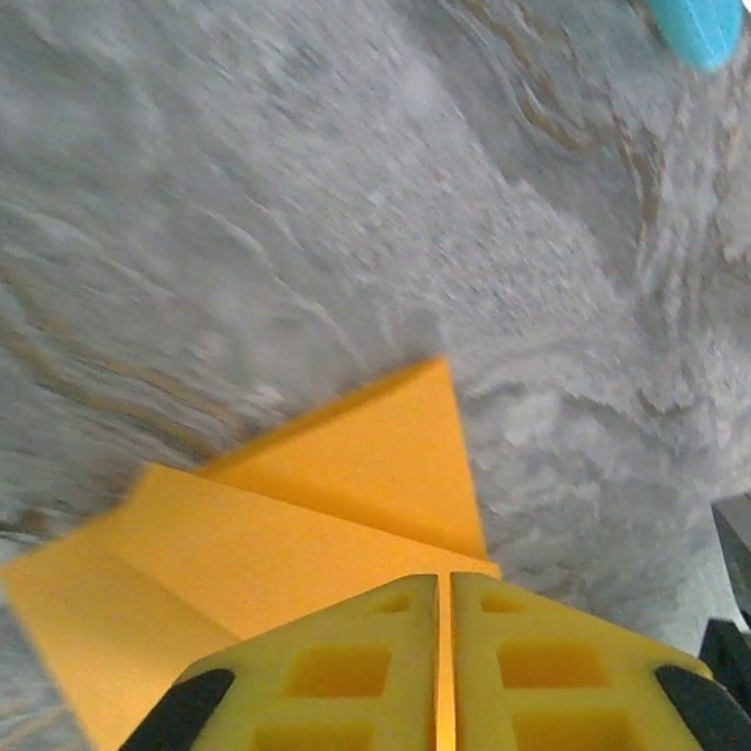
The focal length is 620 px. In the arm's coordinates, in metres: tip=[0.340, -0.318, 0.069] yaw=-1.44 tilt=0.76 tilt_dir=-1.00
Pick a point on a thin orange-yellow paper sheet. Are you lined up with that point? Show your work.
Thin orange-yellow paper sheet: at (201, 564)
Spot straight below the gripper: (294, 518)
Offset right in the image ~ -0.019 m
Offset up in the image ~ -0.006 m
Image right, in the arm's axes = (cos(yaw), sin(yaw)) = (cos(-1.44), sin(-1.44)) = (0.130, -0.991)
Image up, in the arm's axes = (-sin(yaw), cos(yaw)) = (0.991, 0.130)
Move = offset right * image right + offset up * image up = -0.019 * (0.130, -0.991) + (-0.006) * (0.991, 0.130) = (-0.008, 0.018) m
New position = tip + move = (0.340, -0.318) + (-0.008, 0.018) = (0.332, -0.300) m
Length of the move = sqrt((-0.008)**2 + 0.018**2) = 0.01970 m
Lined up (within 0.02 m)? 0.01970 < 0.02, so yes
